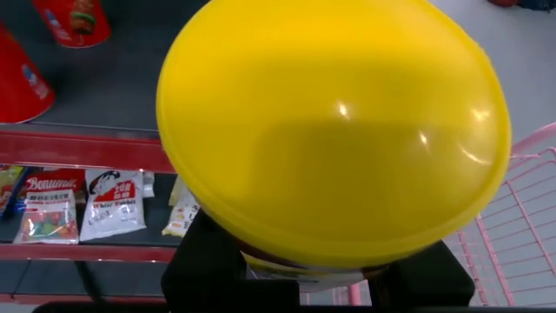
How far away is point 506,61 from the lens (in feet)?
7.392

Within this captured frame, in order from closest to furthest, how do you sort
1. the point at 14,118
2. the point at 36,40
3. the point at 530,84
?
the point at 14,118 → the point at 36,40 → the point at 530,84

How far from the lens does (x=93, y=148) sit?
30.8 centimetres

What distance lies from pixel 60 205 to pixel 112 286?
0.442 meters

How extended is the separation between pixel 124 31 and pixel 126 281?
86.1 centimetres

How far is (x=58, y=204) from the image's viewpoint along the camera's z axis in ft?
2.125

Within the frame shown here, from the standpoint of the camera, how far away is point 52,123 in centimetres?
30.1

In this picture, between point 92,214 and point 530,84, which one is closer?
point 92,214

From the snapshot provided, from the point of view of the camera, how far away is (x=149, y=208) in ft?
2.275

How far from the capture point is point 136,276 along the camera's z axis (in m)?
0.974

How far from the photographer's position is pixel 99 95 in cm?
33.2

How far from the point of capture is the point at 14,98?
27.8cm

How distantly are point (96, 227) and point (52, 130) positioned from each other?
43.2 cm

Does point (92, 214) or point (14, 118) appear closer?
point (14, 118)

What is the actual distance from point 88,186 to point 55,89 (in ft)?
1.349

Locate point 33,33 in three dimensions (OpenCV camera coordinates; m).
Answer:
(-0.327, -0.168, 0.387)

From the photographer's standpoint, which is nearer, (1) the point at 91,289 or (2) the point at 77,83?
(2) the point at 77,83

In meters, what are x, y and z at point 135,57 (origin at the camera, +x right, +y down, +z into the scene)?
(-0.187, -0.133, 0.379)

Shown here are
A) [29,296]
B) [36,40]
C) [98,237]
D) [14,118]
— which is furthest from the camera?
[29,296]

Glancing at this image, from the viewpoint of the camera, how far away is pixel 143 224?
0.665 m

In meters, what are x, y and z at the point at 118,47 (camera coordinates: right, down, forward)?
(-0.213, -0.150, 0.387)

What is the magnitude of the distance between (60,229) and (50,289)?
18.25 inches

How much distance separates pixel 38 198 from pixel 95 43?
0.469 metres
